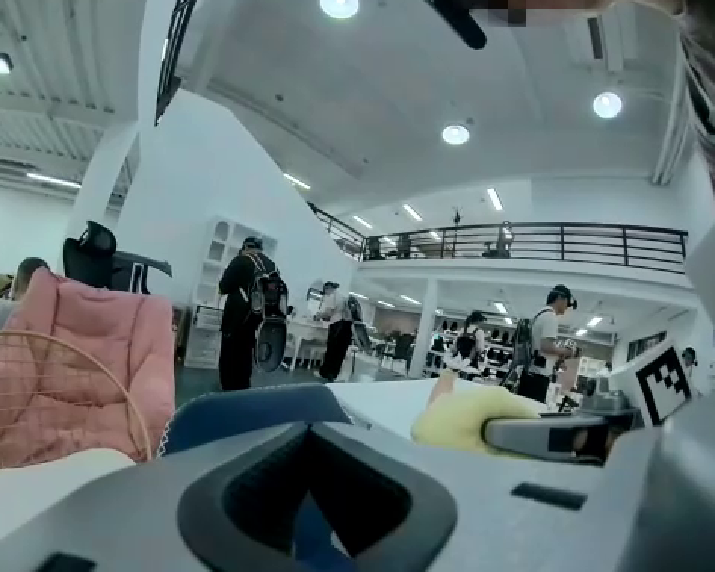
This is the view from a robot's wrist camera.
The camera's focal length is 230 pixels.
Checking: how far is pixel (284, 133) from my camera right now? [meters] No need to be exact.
approx. 6.2 meters
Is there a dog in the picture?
No, there is no dog in the picture.
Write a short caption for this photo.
People wearing backpacks in a bright two-level workspace
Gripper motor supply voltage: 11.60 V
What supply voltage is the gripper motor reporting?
The gripper motor is reporting a supply voltage of 11.60 V.
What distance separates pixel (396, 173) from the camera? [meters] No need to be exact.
approx. 7.2 meters
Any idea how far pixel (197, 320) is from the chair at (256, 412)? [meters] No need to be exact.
approx. 2.2 meters
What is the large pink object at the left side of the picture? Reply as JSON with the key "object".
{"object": "padded chair"}
